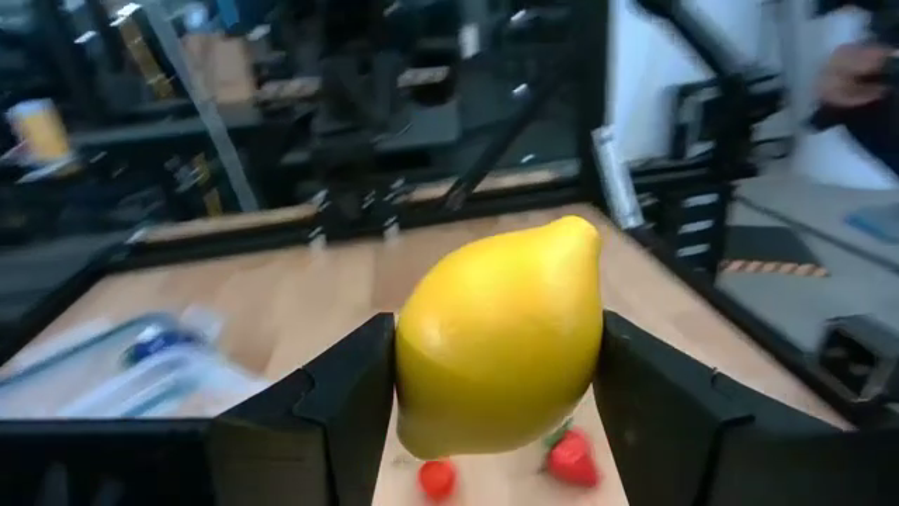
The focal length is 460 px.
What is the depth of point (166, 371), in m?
0.342
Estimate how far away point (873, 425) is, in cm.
29.3
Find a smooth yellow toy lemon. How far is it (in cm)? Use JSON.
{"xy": [502, 338], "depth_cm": 8.3}
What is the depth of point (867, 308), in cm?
166.2
